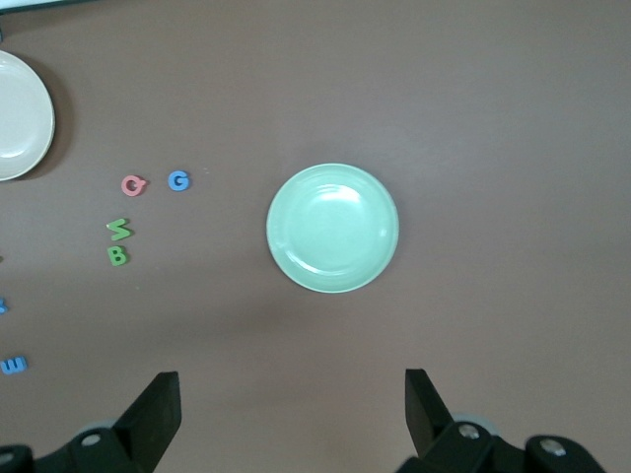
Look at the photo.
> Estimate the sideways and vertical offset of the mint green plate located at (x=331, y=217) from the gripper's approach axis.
3.6 centimetres to the right and 4.2 centimetres up.
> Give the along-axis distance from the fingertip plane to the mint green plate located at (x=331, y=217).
About 43.9 centimetres.
